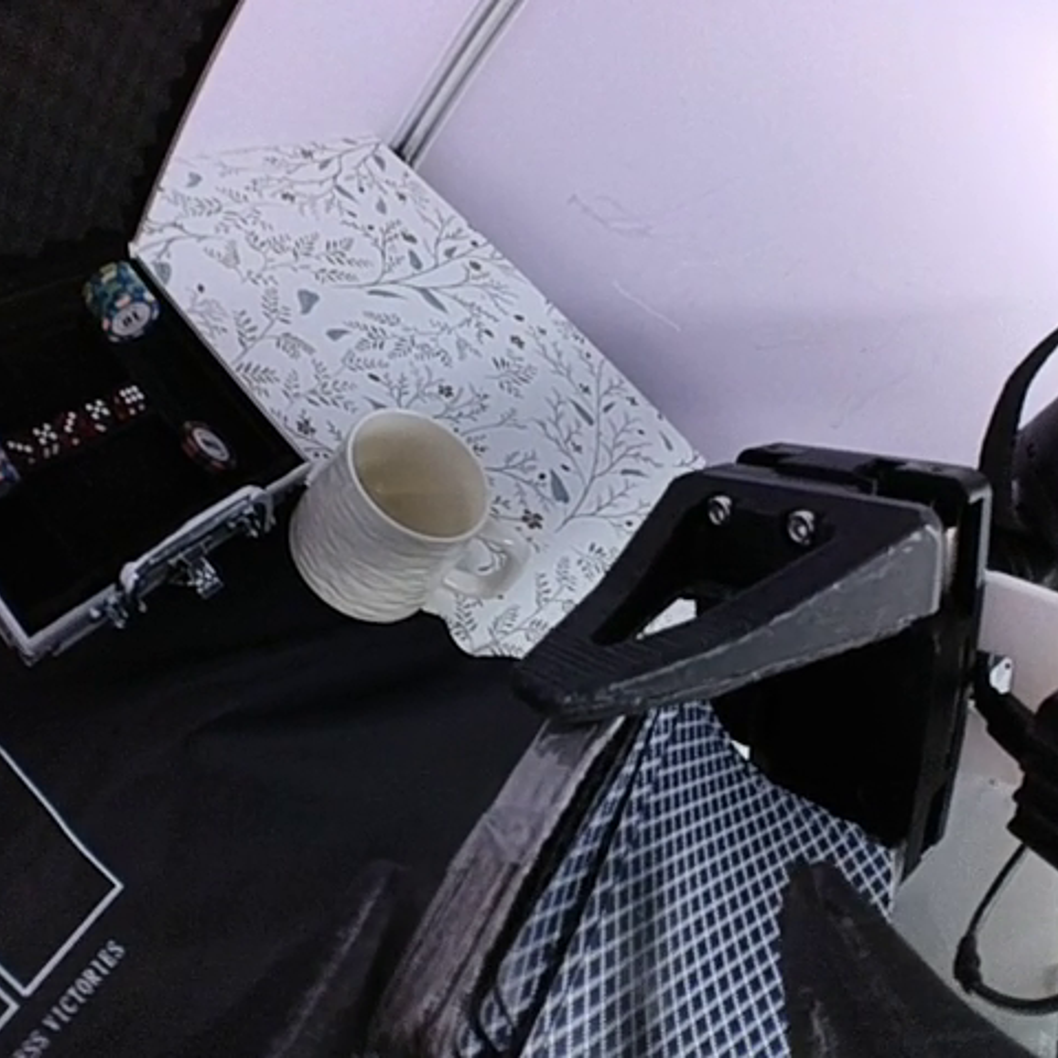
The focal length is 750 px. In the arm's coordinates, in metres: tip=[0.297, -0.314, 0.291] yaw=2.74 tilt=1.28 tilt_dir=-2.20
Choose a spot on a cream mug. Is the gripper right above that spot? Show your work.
Cream mug: pixel (364, 538)
Where the gripper would land: (599, 900)
Offset right in the picture ≈ 0.006 m (as if seen from straight overhead; perspective puts the point's pixel left of the landing spot)
Offset up in the picture ≈ 0.223 m
Picture right, in the arm's axes = (cos(yaw), sin(yaw)) = (cos(2.74), sin(2.74)) = (-0.920, 0.391)
Picture up, in the arm's axes = (-sin(yaw), cos(yaw)) = (-0.391, -0.920)
Move = offset right × picture right + offset up × picture up = 0.006 × (-0.920, 0.391) + 0.223 × (-0.391, -0.920) = (-0.093, -0.203) m
Goal = tip + move = (0.297, -0.314) + (-0.093, -0.203) = (0.204, -0.517) m
Distance to move = √((-0.093)² + (-0.203)²) = 0.223 m
Lined up (within 0.02 m)? 0.223 ≥ 0.02, so no
